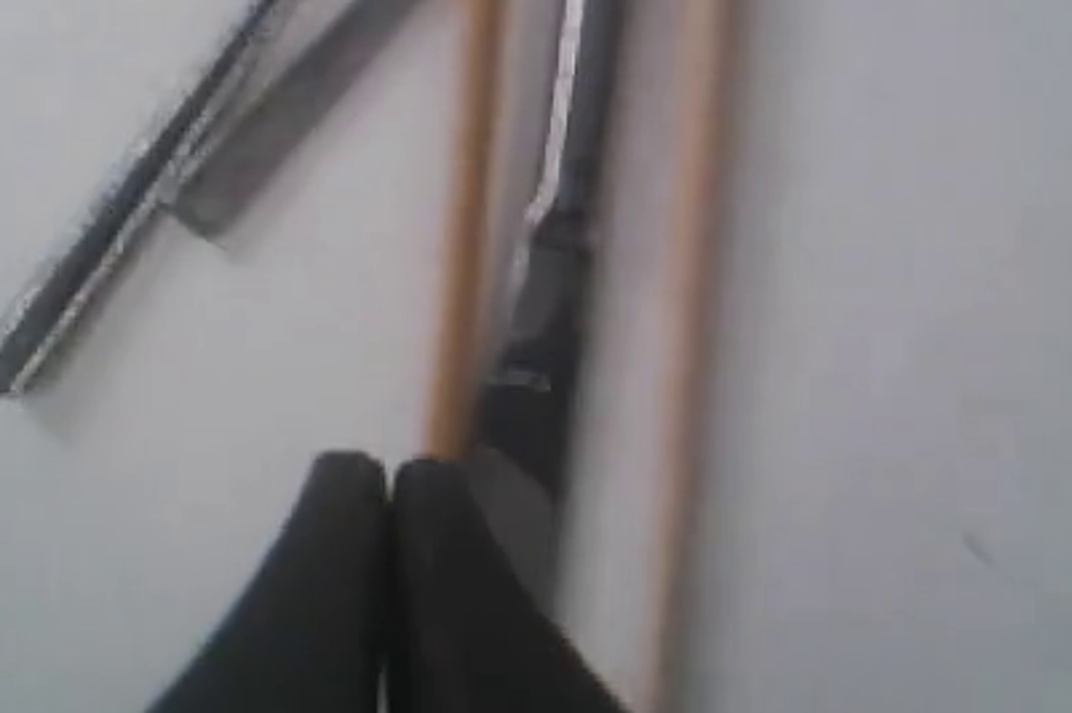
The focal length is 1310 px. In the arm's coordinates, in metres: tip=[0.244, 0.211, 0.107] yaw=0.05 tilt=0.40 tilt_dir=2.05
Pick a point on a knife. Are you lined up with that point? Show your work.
Knife: pixel (578, 94)
Going straight down, the gripper lands at: (488, 467)
Error right in the picture ≈ 0.013 m
Error up in the picture ≈ 0.063 m
Picture right, in the arm's axes = (cos(yaw), sin(yaw)) = (cos(0.05), sin(0.05)) = (0.999, 0.050)
Picture up, in the arm's axes = (-sin(yaw), cos(yaw)) = (-0.050, 0.999)
Move = error right · picture right + error up · picture up = 0.013 · (0.999, 0.050) + 0.063 · (-0.050, 0.999) = (0.010, 0.064) m
Target = tip + move = (0.244, 0.211) + (0.010, 0.064) = (0.254, 0.275) m
Distance to move = √(0.010² + 0.064²) = 0.065 m
Lined up (within 0.02 m)? 0.065 ≥ 0.02, so no
